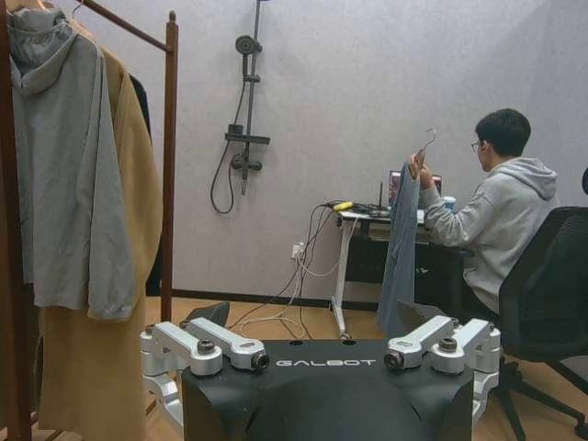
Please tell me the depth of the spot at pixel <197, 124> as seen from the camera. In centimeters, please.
Roughly 228.5 cm.
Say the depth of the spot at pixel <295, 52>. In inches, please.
87.6 in from the camera.
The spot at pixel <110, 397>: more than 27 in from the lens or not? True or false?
true
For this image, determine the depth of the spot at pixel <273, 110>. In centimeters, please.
228.7 cm.
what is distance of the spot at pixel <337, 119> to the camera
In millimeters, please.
Depth: 2314 mm.
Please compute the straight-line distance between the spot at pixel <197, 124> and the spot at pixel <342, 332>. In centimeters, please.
Somewhere around 156.2 cm.
